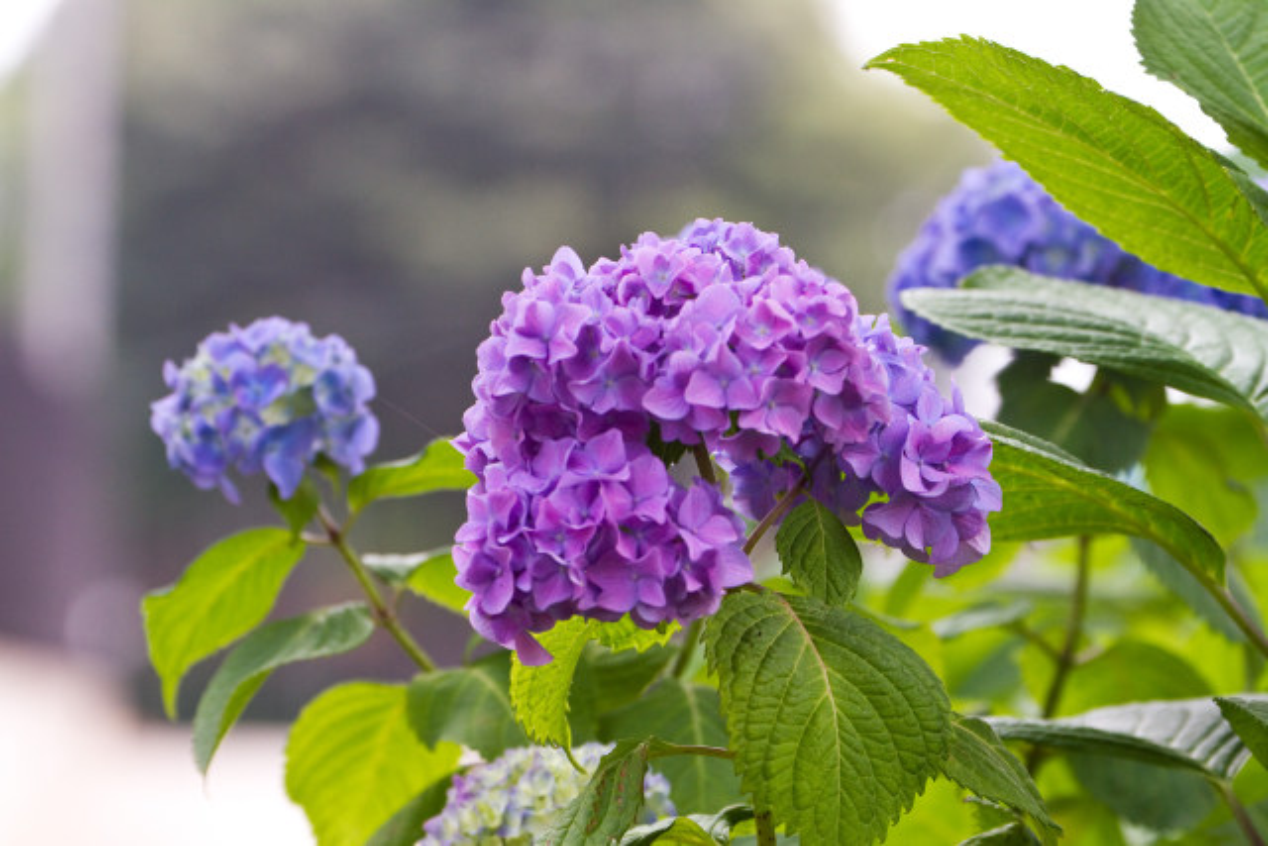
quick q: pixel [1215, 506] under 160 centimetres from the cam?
Yes.
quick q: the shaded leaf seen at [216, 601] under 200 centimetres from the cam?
Yes.
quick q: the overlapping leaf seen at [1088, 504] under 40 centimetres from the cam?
No.
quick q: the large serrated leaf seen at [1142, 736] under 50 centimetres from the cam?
No.
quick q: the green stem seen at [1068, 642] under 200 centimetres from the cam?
Yes.
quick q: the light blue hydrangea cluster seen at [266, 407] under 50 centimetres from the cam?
No.
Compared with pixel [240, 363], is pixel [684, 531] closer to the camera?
Yes.
